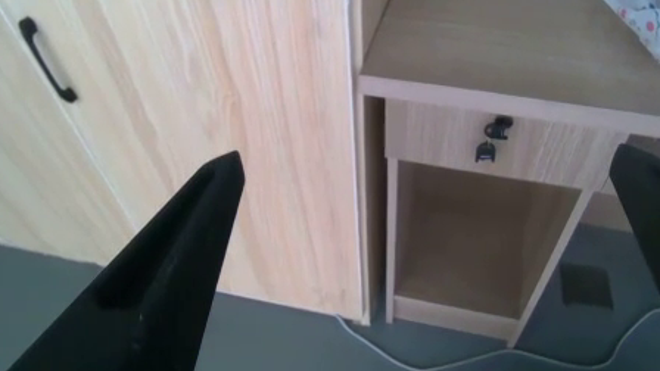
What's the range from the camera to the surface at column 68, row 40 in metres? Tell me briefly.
It's 0.633 m away.
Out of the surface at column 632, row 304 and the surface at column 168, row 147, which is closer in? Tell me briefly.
the surface at column 168, row 147
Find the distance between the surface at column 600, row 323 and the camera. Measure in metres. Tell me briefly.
Somewhere near 1.008 m.
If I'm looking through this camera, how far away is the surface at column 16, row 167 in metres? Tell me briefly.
0.896 m.
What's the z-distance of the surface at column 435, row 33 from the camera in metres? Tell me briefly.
Estimated at 0.604 m.
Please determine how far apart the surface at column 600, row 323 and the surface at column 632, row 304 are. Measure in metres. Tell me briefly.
About 0.094 m.
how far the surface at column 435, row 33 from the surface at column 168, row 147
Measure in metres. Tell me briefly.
Estimated: 0.414 m.
